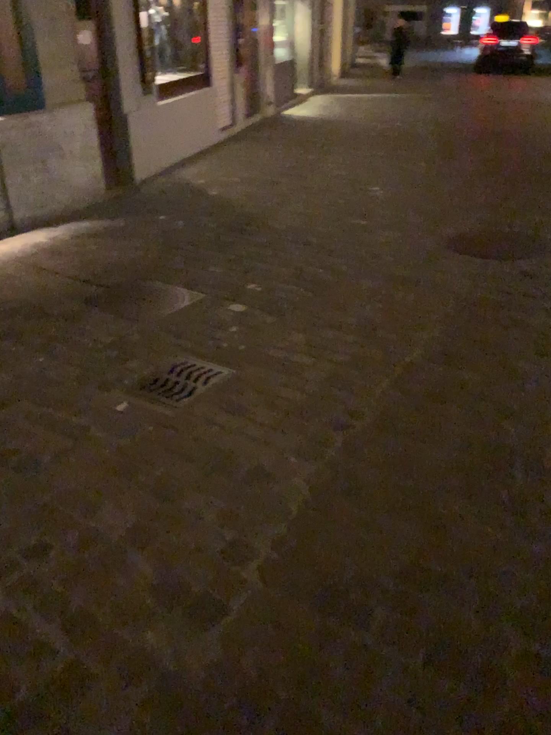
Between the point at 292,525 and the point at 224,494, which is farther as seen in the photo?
the point at 224,494

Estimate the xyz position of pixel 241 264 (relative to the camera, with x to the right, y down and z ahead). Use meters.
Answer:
(-0.22, -0.63, 4.03)

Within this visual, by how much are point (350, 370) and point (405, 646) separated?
140 cm

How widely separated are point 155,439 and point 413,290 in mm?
1955

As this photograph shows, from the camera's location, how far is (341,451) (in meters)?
2.20

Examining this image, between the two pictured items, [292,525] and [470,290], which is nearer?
[292,525]

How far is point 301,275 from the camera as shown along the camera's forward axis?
3.85 meters

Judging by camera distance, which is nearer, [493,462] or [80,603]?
[80,603]

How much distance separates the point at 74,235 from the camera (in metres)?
4.49

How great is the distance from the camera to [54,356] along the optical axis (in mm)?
2883

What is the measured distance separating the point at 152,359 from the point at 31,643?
5.07 feet

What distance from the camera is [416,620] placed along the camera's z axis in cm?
155

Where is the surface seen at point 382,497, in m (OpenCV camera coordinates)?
(0.35, 0.44, 1.98)

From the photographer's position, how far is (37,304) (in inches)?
134

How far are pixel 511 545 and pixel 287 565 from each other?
648 mm

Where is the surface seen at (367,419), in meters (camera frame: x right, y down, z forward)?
(0.36, 0.23, 2.38)

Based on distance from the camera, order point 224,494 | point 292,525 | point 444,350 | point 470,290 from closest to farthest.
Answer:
point 292,525
point 224,494
point 444,350
point 470,290

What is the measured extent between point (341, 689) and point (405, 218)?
418 cm

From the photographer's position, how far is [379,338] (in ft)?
9.90

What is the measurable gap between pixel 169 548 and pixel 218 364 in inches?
45.8

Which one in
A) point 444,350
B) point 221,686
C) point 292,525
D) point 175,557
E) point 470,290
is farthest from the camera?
point 470,290

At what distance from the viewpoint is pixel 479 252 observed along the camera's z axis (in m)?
4.19

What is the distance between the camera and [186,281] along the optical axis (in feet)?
12.3
